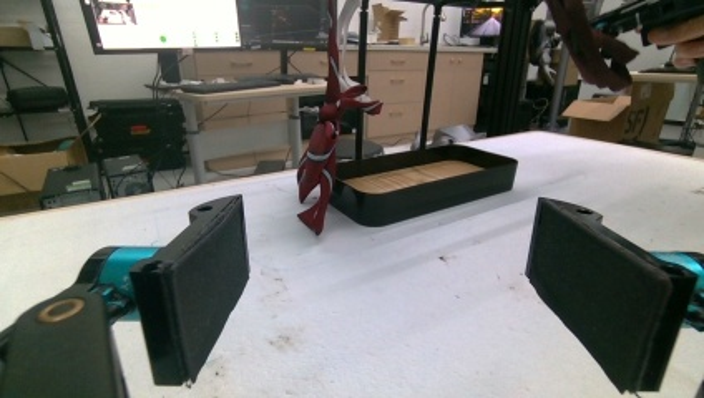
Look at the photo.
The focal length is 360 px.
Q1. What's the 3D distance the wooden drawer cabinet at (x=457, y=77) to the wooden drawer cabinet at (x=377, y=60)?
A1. approx. 37 inches

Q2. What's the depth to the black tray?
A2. approx. 14 inches

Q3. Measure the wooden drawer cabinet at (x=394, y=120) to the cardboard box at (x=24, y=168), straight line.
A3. approx. 102 inches

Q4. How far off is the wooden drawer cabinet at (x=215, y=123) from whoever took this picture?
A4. approx. 96 inches

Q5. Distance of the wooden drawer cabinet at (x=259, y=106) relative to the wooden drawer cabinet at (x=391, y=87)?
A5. approx. 48 inches

